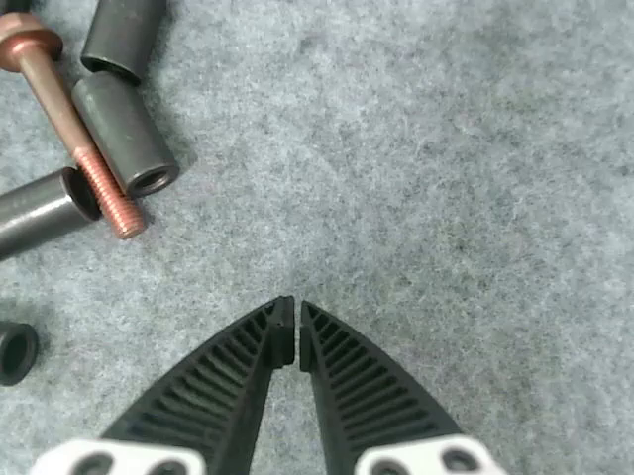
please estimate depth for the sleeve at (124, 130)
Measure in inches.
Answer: 5.2 inches
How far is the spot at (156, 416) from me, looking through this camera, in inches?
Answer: 3.3 inches
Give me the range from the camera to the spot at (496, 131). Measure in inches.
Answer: 5.7 inches
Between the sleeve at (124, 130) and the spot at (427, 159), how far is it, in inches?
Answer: 3.7 inches
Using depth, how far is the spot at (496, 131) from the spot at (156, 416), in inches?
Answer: 4.9 inches
